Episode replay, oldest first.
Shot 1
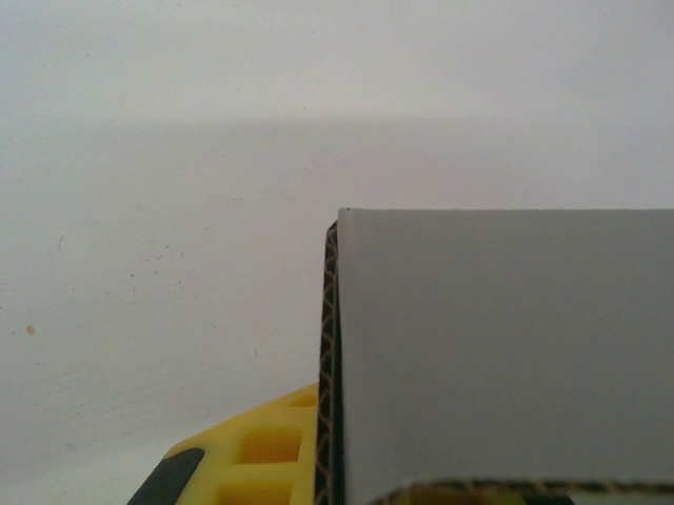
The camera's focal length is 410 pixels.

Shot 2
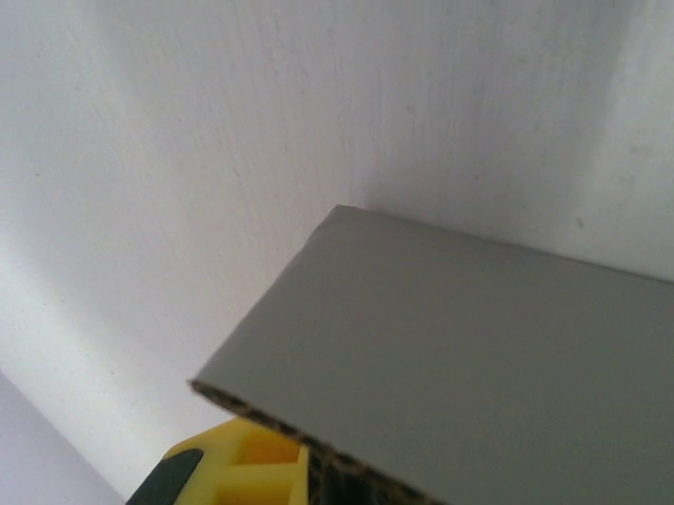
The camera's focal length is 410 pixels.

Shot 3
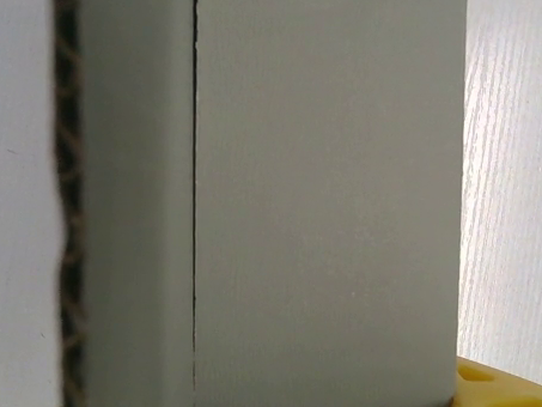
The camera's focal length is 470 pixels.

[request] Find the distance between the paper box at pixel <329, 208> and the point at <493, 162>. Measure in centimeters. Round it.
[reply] 14 centimeters
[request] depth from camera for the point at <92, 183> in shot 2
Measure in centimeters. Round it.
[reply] 11 centimeters
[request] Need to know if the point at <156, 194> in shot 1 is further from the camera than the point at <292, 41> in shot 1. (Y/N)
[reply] N
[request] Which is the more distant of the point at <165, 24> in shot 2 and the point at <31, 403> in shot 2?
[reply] the point at <31, 403> in shot 2
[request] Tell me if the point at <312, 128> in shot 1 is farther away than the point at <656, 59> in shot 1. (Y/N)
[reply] N
